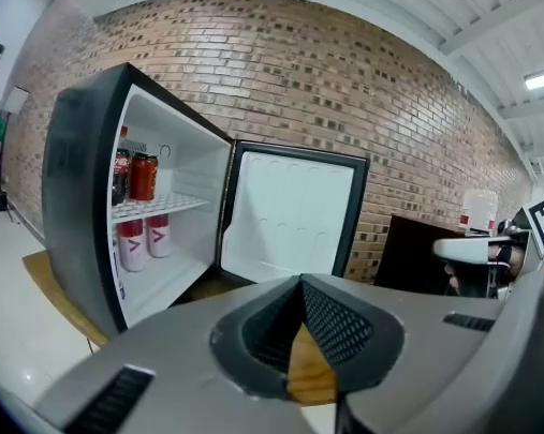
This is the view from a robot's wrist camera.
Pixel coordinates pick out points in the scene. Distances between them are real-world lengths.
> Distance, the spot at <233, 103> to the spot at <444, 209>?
approximately 171.7 centimeters
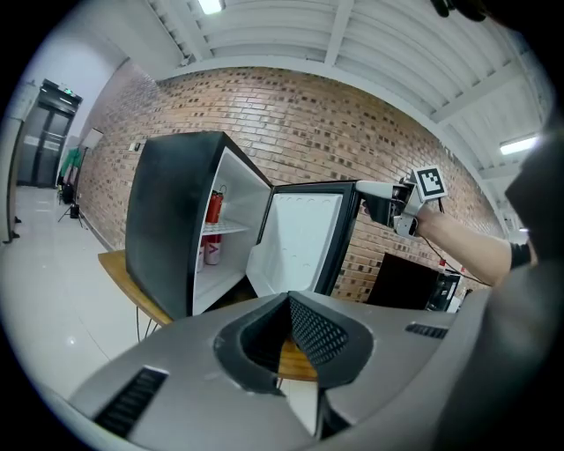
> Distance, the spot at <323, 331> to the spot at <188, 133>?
approximately 39.6 centimeters
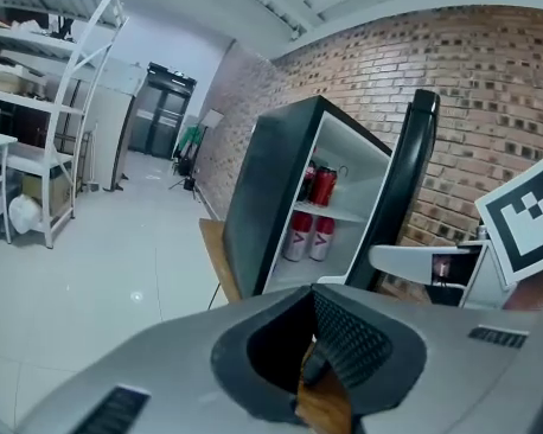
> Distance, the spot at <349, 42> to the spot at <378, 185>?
approximately 138.2 centimeters
